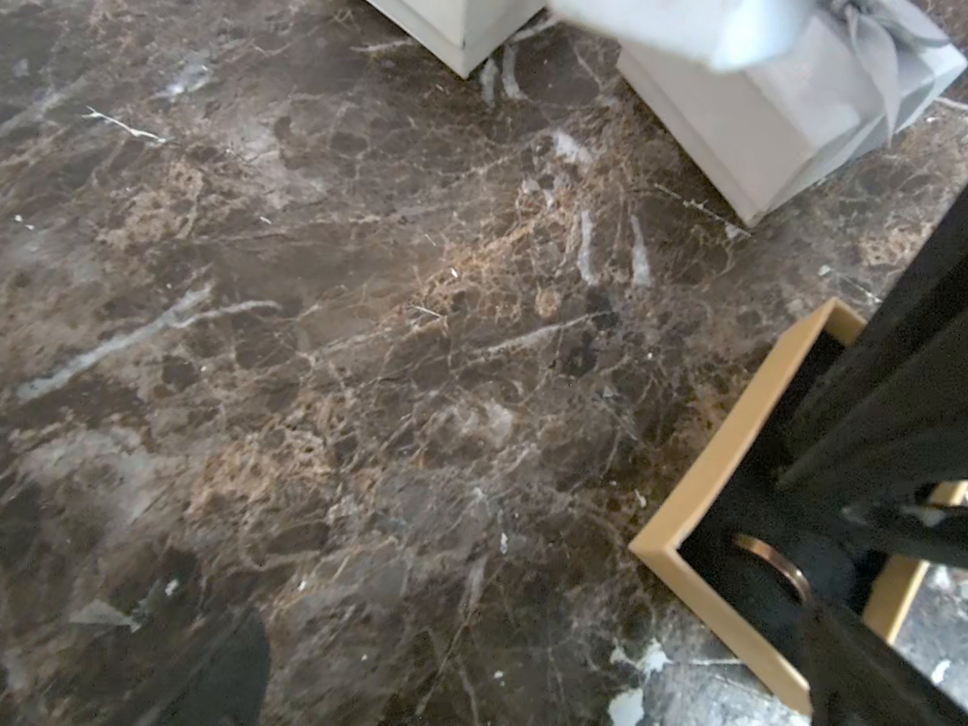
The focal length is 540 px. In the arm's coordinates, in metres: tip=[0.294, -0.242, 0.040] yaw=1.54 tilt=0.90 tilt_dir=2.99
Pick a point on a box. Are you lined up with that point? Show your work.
Box: pixel (690, 501)
Spot straight below the gripper: (514, 621)
Offset right in the image ≈ 0.036 m
Offset up in the image ≈ 0.023 m
Image right, in the arm's axes = (cos(yaw), sin(yaw)) = (cos(1.54), sin(1.54)) = (0.031, 1.000)
Image up, in the arm's axes = (-sin(yaw), cos(yaw)) = (-1.000, 0.031)
Move = offset right · image right + offset up · image up = 0.036 · (0.031, 1.000) + 0.023 · (-1.000, 0.031) = (-0.022, 0.037) m
Target = tip + move = (0.294, -0.242) + (-0.022, 0.037) = (0.272, -0.205) m
Distance to move = √((-0.022)² + 0.037²) = 0.043 m
Lined up (within 0.02 m)? 0.043 ≥ 0.02, so no
